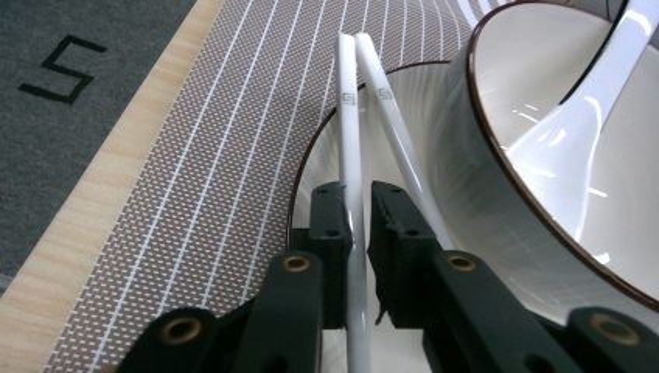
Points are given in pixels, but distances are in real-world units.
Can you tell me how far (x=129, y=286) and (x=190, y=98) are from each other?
0.275 feet

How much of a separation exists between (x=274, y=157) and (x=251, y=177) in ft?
0.047

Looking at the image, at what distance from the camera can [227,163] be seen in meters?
0.143

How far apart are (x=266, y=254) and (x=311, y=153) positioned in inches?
2.05

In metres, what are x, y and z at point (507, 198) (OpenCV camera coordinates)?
(0.043, 0.003, 0.081)

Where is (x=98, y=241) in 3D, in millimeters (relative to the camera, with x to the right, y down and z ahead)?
(-92, 22, 133)

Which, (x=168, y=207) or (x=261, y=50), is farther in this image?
(x=261, y=50)

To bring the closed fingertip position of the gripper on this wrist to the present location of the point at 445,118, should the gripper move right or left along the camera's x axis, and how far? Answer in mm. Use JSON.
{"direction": "right", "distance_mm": 25}

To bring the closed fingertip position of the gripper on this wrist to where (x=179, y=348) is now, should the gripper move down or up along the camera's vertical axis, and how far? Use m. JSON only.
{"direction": "down", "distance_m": 0.017}

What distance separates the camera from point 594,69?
12.7 cm

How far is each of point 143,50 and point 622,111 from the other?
3.463 ft

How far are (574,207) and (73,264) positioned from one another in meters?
0.195

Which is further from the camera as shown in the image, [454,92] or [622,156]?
[622,156]

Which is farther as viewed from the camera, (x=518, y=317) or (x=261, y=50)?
(x=261, y=50)

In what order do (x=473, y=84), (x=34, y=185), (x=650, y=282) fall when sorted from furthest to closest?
(x=34, y=185), (x=650, y=282), (x=473, y=84)

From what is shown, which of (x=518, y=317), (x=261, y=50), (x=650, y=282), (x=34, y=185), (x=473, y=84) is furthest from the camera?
(x=34, y=185)

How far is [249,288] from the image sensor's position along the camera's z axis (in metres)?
0.124

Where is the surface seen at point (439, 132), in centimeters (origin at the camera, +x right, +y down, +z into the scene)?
(3.4, -1.7, 10.5)

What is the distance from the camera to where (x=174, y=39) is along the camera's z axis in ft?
0.607

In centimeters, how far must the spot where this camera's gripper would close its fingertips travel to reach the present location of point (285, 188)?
4.2

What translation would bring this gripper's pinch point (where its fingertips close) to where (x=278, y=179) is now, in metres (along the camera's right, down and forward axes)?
(-0.031, -0.011, 0.032)

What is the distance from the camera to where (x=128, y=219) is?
12.3cm

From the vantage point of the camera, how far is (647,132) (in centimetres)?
13.4

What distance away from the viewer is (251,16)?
18.5cm

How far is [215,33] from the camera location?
0.174 metres

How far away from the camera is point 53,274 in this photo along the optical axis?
12.5 centimetres

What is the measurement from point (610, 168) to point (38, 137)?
983 millimetres
